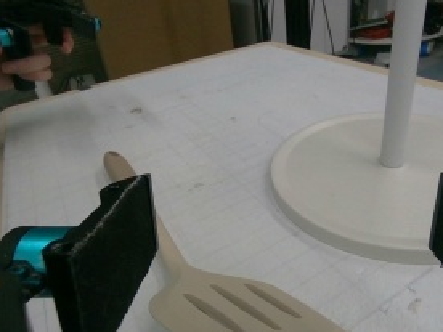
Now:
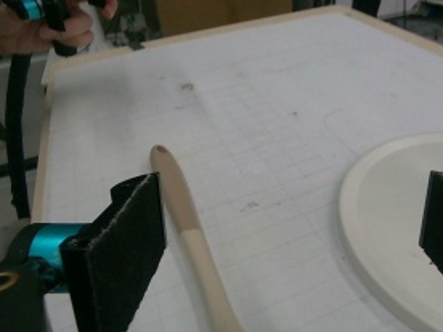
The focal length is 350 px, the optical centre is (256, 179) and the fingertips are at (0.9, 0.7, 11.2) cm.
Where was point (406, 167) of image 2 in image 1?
[328, 141]
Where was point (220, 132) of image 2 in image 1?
[167, 139]
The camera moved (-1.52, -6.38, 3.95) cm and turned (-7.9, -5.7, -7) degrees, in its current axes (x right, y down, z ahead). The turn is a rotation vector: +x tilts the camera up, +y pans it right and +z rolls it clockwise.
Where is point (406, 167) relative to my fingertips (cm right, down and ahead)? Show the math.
In image 1: (328, 141)
Lens distortion: small
With the camera's turn undone = (328, 141) rotated by (7.9, 5.7, 7) degrees = (375, 101)
Shift in y = 101 - 167 = -66 px
Pixels from centre = 101 - 179 = -78 px
Depth = (focal length · move down - pixels from centre · move ahead) / shift = (350 · (-6.38) - (-78) · 3.95) / (-66) = (-2233 - (-308.1)) / (-66) = -1924.9 / (-66) = 29.2 cm
Right of the camera = (x - centre x) · depth / focal length = (406 - 256) · 29.2 / 350 = 12.5 cm
Down from the camera = (y - centre y) · depth / focal length = (167 - 179) · 29.2 / 350 = -1.0 cm
From the fingertips = (right, down, depth) - fingertips = (12.5, -1.0, 29.2) - (0.9, 0.7, 11.2) = (11.6, -1.7, 18.0) cm
Would the fingertips close on that exact spot? no
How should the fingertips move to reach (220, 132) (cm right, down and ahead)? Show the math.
In image 1: (167, 139)
Lens distortion: small
With the camera's turn undone = (167, 139) rotated by (7.9, 5.7, 7) degrees = (210, 82)
Shift in y = 82 - 132 = -50 px
Pixels from centre = 82 - 179 = -97 px
Depth = (focal length · move down - pixels from centre · move ahead) / shift = (350 · (-6.38) - (-97) · 3.95) / (-50) = (-2233 - (-383.15)) / (-50) = -1849.85 / (-50) = 37.0 cm
Right of the camera = (x - centre x) · depth / focal length = (220 - 256) · 37.0 / 350 = -3.8 cm
Down from the camera = (y - centre y) · depth / focal length = (132 - 179) · 37.0 / 350 = -5.0 cm
From the fingertips = (right, down, depth) - fingertips = (-3.8, -5.0, 37.0) - (0.9, 0.7, 11.2) = (-4.7, -5.7, 25.8) cm
Would the fingertips close on that exact spot? no
